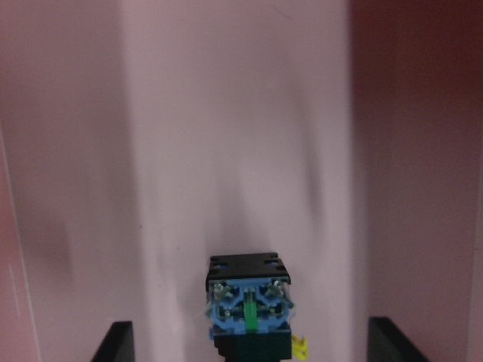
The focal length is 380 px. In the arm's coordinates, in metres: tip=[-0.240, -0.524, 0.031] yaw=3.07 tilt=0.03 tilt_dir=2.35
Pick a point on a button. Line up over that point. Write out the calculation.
Button: at (250, 307)
Where the gripper would land: (248, 327)
Offset right in the picture ≈ 0.001 m
Offset up in the picture ≈ 0.010 m
Picture right, in the arm's axes = (cos(yaw), sin(yaw)) = (cos(3.07), sin(3.07)) = (-0.997, 0.072)
Picture up, in the arm's axes = (-sin(yaw), cos(yaw)) = (-0.072, -0.997)
Move = offset right × picture right + offset up × picture up = 0.001 × (-0.997, 0.072) + 0.010 × (-0.072, -0.997) = (-0.002, -0.010) m
Goal = tip + move = (-0.240, -0.524) + (-0.002, -0.010) = (-0.242, -0.534) m
Length of the move = √((-0.002)² + (-0.010)²) = 0.010 m
Lined up before the move (within 0.02 m)? 0.010 < 0.02, so yes
